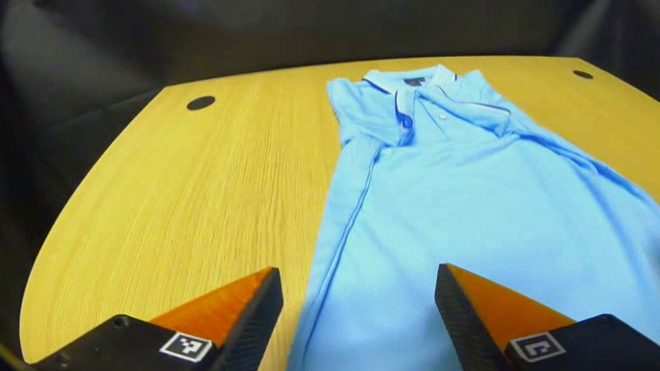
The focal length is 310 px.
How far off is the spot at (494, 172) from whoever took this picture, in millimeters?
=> Approx. 289 mm.
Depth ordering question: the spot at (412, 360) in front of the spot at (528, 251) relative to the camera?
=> Yes.
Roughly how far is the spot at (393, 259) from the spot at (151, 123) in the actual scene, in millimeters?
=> Approx. 452 mm.
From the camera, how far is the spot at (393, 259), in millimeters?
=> Approx. 232 mm.
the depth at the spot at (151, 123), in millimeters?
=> Approx. 451 mm.
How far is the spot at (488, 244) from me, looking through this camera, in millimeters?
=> Approx. 228 mm.
